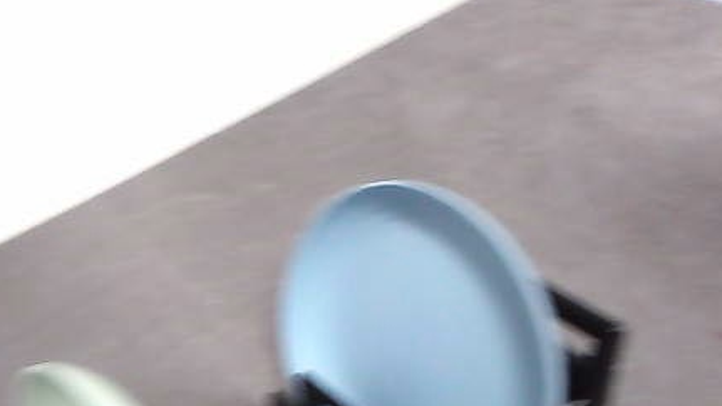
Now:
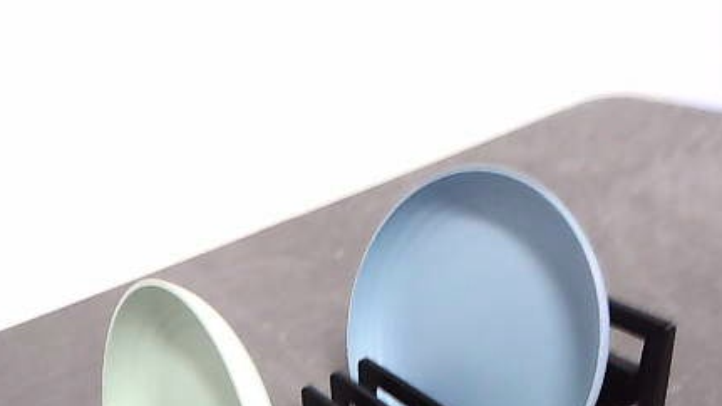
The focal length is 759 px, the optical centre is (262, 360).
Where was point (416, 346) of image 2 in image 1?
[360, 349]
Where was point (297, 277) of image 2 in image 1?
[224, 219]
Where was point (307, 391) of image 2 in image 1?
out of view
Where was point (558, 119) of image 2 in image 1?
out of view
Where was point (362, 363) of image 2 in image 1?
[304, 377]
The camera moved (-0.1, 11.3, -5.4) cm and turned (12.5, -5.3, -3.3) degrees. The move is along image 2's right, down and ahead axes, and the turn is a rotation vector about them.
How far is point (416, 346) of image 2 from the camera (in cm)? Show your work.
Match in image 1: (360, 349)
Lens distortion: small
Corrected for the turn = (360, 349) rotated by (-12.5, 5.3, 3.3) degrees = (431, 526)
Disparity in y = 526 - 346 = 180 px
Pixels from centre = 526 - 360 = 166 px
Depth = (focal length · move down - pixels from centre · move ahead) / disparity = (759 · 11.3 - 166 · (-5.4)) / 180 = (8576.7 - (-896.4)) / 180 = 9473.1 / 180 = 52.6 cm
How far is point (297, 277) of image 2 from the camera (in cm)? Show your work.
Match in image 1: (224, 219)
Lens distortion: small
Corrected for the turn = (224, 219) rotated by (-12.5, 5.3, 3.3) degrees = (298, 386)
Disparity in y = 386 - 277 = 109 px
Pixels from centre = 386 - 360 = 26 px
Depth = (focal length · move down - pixels from centre · move ahead) / disparity = (759 · 11.3 - 26 · (-5.4)) / 109 = (8576.7 - (-140.4)) / 109 = 8717.1 / 109 = 80.0 cm
